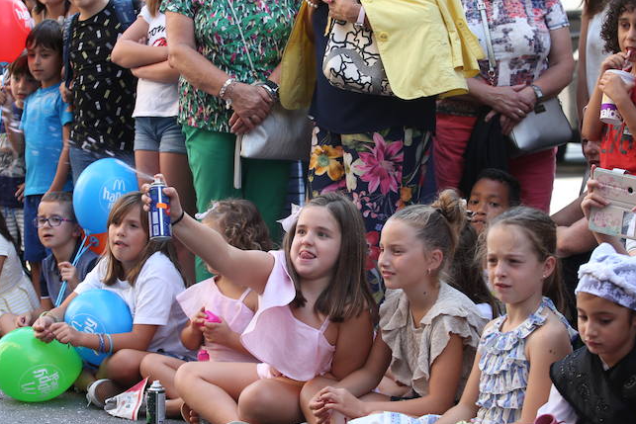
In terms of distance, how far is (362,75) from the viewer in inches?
346

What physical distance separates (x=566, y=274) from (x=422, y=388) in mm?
1401

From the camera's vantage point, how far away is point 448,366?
7747 mm

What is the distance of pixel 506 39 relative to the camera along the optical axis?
9.85 meters

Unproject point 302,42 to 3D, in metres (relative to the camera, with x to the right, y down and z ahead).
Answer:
(-0.07, -0.76, 9.79)

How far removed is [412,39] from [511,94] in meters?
1.11

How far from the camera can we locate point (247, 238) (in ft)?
30.9

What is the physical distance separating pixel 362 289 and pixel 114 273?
2329mm

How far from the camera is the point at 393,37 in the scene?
8.75m

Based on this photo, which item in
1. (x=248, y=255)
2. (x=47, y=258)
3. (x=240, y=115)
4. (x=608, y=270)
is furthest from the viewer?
(x=47, y=258)

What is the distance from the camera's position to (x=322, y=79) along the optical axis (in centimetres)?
931

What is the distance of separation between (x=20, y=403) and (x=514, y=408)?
346 cm

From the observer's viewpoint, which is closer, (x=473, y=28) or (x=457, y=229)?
(x=457, y=229)

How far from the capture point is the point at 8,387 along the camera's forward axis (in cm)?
967

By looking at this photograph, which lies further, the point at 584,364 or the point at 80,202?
the point at 80,202

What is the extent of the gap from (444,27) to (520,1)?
1281 mm

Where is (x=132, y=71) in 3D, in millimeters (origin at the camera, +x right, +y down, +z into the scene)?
(-985, -744, 11525)

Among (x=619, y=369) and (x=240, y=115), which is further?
(x=240, y=115)

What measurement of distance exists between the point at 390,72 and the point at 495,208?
41.0 inches

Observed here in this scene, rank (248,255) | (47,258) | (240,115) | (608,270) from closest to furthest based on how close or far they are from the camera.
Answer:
(608,270)
(248,255)
(240,115)
(47,258)

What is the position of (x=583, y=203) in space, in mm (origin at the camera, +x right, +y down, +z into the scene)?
(909, -31, 7446)

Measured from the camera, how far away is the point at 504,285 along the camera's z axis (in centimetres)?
715

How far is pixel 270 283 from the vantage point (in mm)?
8208
